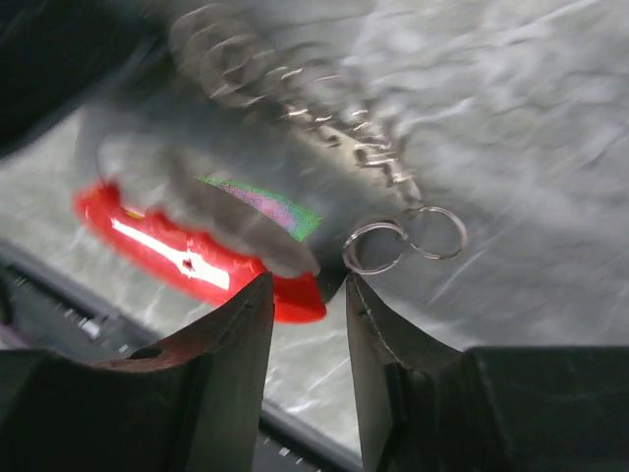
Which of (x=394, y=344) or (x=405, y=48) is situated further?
(x=405, y=48)

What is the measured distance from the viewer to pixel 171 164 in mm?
184

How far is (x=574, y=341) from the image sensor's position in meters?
0.131

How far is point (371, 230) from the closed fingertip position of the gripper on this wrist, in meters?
0.031

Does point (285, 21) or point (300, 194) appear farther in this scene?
point (300, 194)

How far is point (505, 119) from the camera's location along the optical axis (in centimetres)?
11.3

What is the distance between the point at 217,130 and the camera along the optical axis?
0.163 m

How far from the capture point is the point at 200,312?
0.226m

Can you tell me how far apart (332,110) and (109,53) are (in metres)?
0.072

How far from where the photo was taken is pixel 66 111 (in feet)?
0.361

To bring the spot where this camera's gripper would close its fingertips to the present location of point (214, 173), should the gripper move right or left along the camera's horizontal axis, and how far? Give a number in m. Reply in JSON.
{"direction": "left", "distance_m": 0.043}

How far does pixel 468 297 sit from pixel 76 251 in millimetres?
254

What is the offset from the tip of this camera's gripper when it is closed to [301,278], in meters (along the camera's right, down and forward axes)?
(-0.003, 0.000, 0.010)

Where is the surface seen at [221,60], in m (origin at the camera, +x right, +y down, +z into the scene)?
(-0.039, -0.067, 0.148)

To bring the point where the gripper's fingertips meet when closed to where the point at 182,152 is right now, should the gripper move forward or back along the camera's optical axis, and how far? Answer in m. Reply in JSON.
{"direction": "forward", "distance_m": 0.029}

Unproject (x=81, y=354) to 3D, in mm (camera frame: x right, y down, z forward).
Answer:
(-208, 104, 330)

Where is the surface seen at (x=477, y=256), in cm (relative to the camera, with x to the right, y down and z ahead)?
(5.4, 0.8, 13.5)

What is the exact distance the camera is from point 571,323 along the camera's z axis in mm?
129

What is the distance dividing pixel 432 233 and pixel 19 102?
131 mm

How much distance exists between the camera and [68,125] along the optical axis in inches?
8.20

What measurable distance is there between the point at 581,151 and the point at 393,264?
7.2 cm

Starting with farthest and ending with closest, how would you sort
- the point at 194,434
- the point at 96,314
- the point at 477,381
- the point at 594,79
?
the point at 96,314 → the point at 594,79 → the point at 194,434 → the point at 477,381

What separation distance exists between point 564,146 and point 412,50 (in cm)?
5.2

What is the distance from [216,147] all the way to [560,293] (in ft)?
0.469

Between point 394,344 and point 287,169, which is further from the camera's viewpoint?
point 287,169

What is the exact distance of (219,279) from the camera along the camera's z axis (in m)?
0.160

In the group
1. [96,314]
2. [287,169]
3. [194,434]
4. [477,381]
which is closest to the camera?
[477,381]
